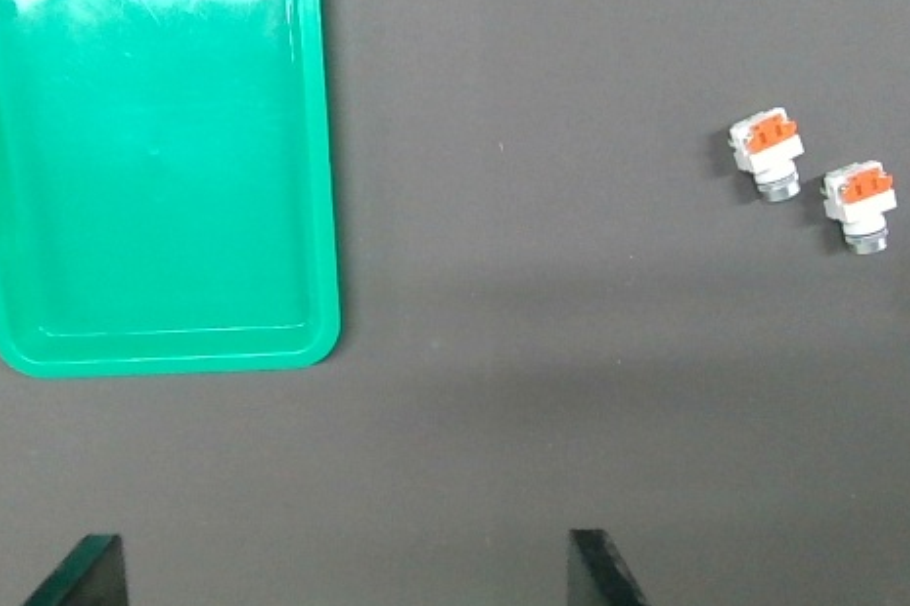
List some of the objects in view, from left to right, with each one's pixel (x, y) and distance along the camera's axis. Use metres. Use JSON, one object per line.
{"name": "white orange connector", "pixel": [766, 145], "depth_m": 0.532}
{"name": "white orange connector", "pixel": [858, 196], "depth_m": 0.543}

